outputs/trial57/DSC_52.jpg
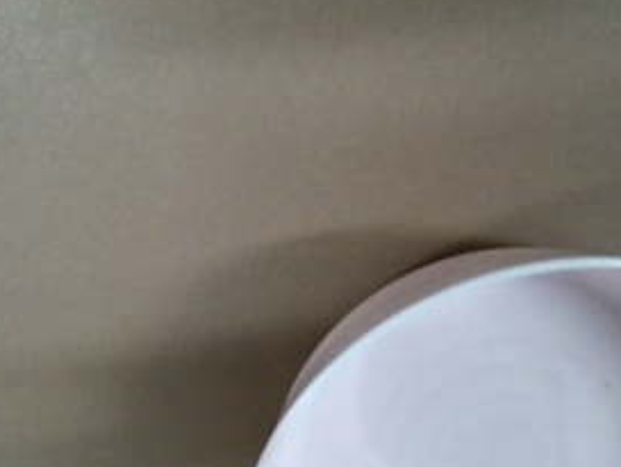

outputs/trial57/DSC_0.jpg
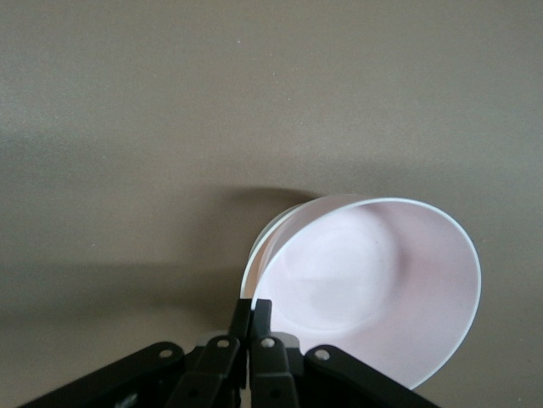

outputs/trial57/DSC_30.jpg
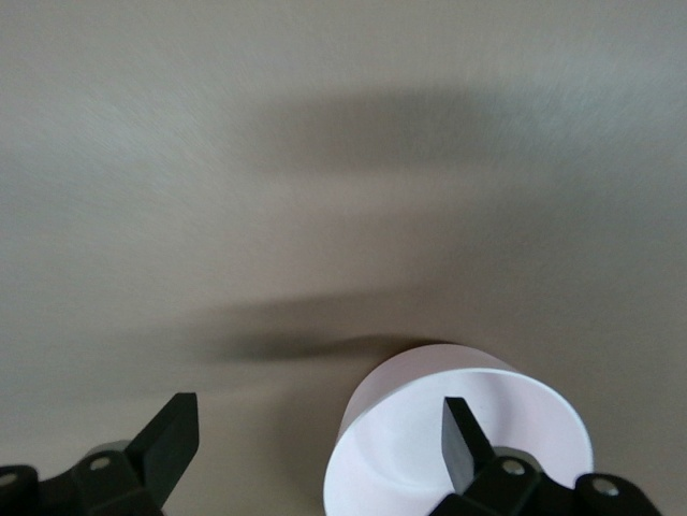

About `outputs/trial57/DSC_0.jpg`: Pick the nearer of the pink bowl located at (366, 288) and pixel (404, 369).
Pixel (404, 369).
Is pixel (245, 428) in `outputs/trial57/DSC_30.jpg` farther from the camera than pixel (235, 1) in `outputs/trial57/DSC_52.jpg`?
Yep.
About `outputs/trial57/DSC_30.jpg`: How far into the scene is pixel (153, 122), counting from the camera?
Roughly 0.173m.
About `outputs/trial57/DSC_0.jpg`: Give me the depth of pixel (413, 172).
Roughly 0.239m.
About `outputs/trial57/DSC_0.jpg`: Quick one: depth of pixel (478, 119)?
Roughly 0.244m.
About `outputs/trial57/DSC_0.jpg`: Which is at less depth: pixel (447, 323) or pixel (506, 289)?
Pixel (447, 323).
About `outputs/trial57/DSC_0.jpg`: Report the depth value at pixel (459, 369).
Roughly 0.279m.
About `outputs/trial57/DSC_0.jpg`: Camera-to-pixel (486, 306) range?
Roughly 0.276m.
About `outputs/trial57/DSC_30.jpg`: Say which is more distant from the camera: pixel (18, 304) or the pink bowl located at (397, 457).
The pink bowl located at (397, 457).
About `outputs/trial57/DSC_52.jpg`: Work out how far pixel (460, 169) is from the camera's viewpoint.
Roughly 0.174m.
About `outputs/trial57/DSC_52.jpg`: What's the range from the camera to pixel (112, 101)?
Roughly 0.167m.
